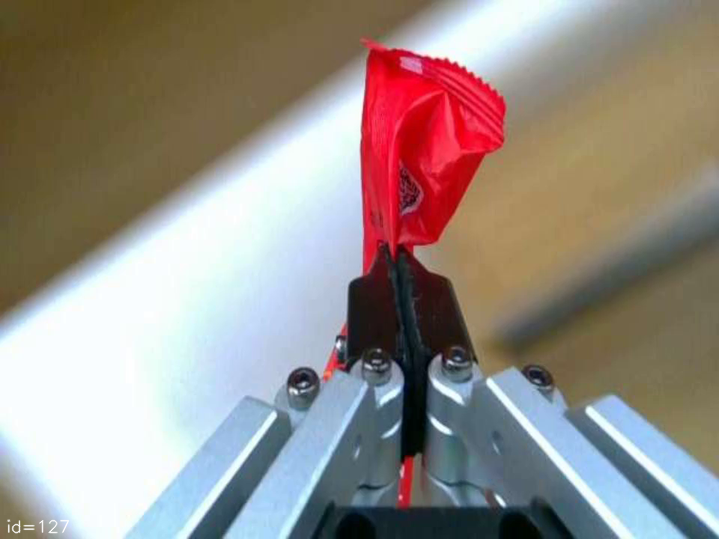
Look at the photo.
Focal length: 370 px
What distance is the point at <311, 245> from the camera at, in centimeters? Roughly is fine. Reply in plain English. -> That's 43 cm.
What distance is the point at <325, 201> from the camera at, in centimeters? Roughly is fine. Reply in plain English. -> It's about 43 cm away.
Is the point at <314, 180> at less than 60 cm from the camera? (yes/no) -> yes
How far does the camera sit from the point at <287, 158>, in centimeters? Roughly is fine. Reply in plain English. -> Looks like 43 cm.
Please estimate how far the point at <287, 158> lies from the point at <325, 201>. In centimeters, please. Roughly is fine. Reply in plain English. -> About 6 cm apart.
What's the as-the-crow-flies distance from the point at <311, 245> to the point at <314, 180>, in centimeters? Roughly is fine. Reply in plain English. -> The distance is about 6 cm.
